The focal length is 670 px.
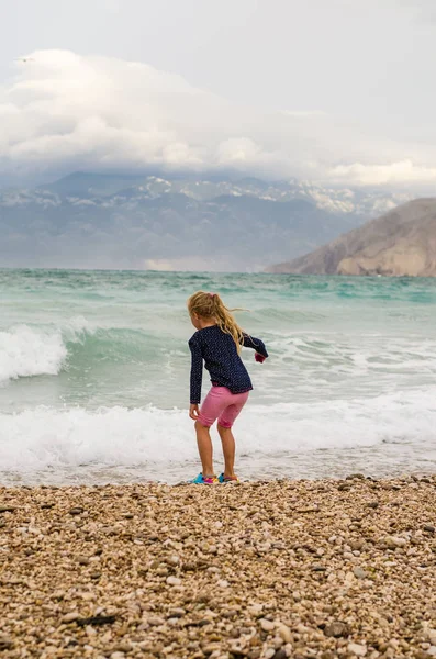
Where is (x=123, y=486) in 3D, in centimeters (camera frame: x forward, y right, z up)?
(589, -83, -138)

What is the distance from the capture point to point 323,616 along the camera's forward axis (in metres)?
3.33

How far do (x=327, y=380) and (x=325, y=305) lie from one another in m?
20.2

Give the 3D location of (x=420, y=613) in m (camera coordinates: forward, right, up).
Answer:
(3.44, 1.04, -1.46)

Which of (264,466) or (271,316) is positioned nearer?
(264,466)

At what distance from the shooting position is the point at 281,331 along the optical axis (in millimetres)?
21047

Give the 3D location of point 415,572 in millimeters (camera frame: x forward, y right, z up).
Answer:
(3967, 1176, -1447)

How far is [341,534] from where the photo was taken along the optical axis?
4535 mm

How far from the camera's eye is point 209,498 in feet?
17.4

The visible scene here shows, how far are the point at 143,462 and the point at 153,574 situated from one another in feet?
11.8

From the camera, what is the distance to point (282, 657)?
2.98 m

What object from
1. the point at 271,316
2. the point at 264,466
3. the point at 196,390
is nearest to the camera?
the point at 196,390

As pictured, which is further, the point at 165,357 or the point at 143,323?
the point at 143,323

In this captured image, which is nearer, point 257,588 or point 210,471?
point 257,588

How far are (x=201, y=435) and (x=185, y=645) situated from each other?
120 inches

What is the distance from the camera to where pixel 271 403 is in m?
10.3

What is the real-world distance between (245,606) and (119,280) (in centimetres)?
4793

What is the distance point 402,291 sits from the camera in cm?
5209

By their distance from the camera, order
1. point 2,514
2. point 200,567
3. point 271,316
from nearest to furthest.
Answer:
point 200,567 < point 2,514 < point 271,316

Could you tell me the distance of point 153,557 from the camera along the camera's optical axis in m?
4.00

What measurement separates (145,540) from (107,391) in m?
7.20

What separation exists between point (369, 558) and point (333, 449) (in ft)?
12.9

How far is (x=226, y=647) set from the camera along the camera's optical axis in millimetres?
3043
